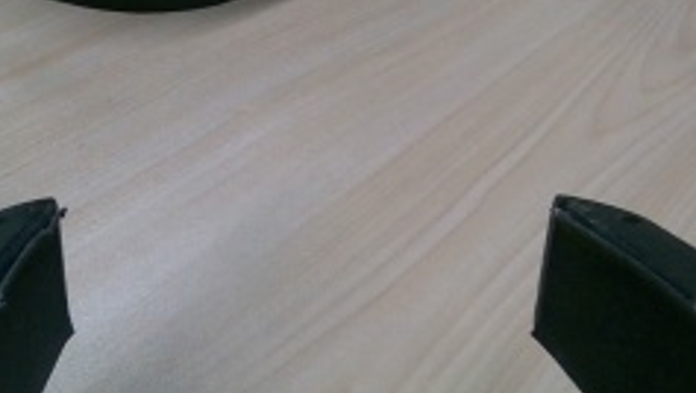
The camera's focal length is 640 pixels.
Does the spot at column 415, row 112 sit beyond the 160 mm mark from the camera?
1. Yes
2. No
1.
In terms of distance to the camera, which is greater: the spot at column 694, row 54 or the spot at column 280, row 218?
1. the spot at column 694, row 54
2. the spot at column 280, row 218
1.
In terms of distance from the camera, by what margin does the spot at column 459, row 27 exceed the spot at column 180, row 92?
1. 202 mm
2. 63 mm
3. 137 mm
4. 93 mm
2.
Straight-line distance, the spot at column 459, row 27 to the spot at column 694, row 54?
1. 294 mm
2. 69 mm
3. 111 mm
4. 181 mm
3.
Roughly how far is the spot at column 242, row 385 from the spot at column 180, row 92 in the actual scene?
1. 39 mm
2. 86 mm
3. 127 mm
4. 58 mm
2.
Compute the depth of the spot at column 242, row 385 in camera coordinates.
1. 72 mm
2. 144 mm
2.
Need depth of the spot at column 615, row 335 from the camera.
1. 46 mm
2. 166 mm
3. 87 mm
3.
